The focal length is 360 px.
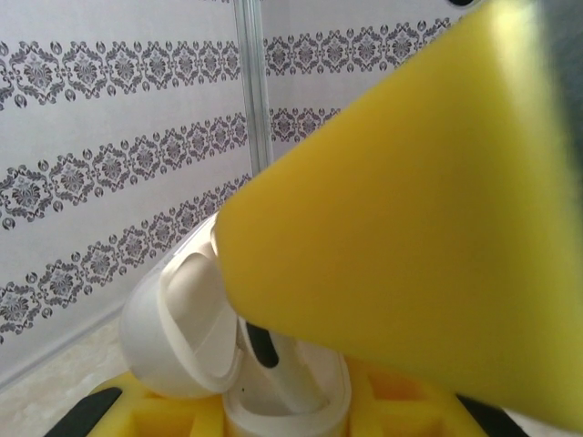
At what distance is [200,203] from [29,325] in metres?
0.34

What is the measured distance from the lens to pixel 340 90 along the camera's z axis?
663 millimetres

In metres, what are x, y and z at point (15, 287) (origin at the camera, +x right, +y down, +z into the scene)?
(-0.339, 0.083, 0.444)

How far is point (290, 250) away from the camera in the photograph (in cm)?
3.8

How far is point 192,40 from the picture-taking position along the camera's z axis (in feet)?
2.01

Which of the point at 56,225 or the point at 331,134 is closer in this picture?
the point at 331,134

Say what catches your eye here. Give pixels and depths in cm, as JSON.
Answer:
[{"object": "white charging case", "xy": [183, 337], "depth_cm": 5.4}]

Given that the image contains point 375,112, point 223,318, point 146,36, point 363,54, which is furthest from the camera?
point 363,54

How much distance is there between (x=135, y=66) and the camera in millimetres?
532

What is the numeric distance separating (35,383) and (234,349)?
1.614ft

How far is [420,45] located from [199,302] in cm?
62.4

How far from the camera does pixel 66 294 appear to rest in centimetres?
49.9

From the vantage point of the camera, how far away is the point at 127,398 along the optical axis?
0.06m

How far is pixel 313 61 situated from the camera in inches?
26.33

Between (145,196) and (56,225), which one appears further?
(145,196)

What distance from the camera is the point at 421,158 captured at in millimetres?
30

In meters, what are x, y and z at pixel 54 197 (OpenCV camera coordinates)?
(-0.304, -0.032, 0.467)
